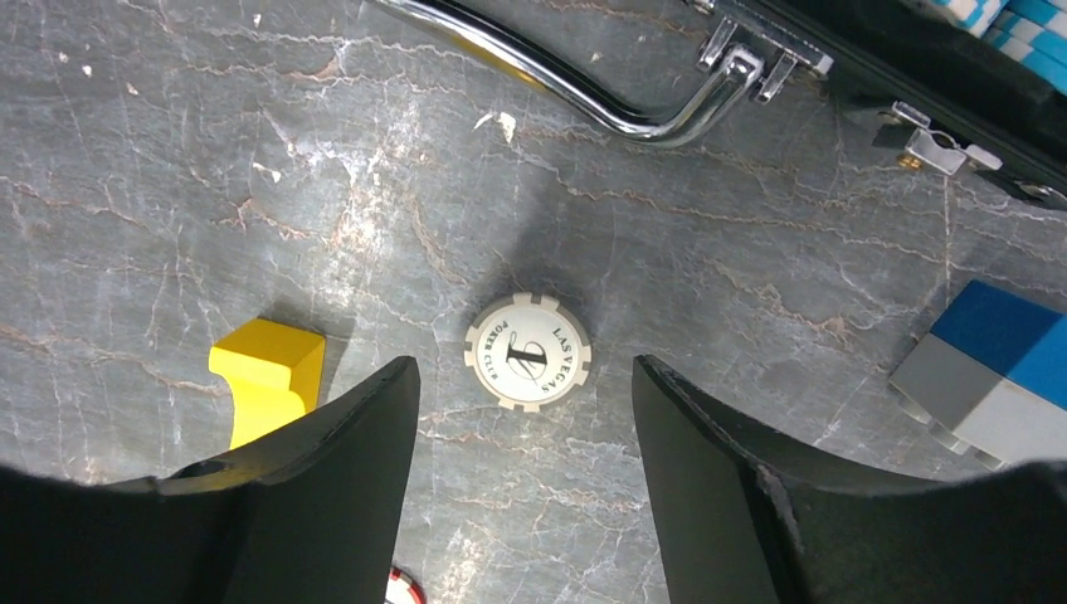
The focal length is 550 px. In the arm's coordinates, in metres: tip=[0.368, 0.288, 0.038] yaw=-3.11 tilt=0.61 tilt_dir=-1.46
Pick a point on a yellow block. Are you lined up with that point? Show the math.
Yellow block: pixel (268, 357)
Spot straight below the gripper: (531, 341)
Error right in the picture ≈ -0.076 m
Error up in the picture ≈ -0.001 m
Picture right, in the arm's axes = (cos(yaw), sin(yaw)) = (cos(-3.11), sin(-3.11)) = (-1.000, -0.032)
Picture up, in the arm's axes = (-sin(yaw), cos(yaw)) = (0.032, -1.000)
Move = error right · picture right + error up · picture up = -0.076 · (-1.000, -0.032) + (-0.001) · (0.032, -1.000) = (0.076, 0.003) m
Goal = tip + move = (0.368, 0.288) + (0.076, 0.003) = (0.444, 0.291) m
Length of the move = √(0.076² + 0.003²) = 0.076 m
Lined up (within 0.02 m)? 0.076 ≥ 0.02, so no
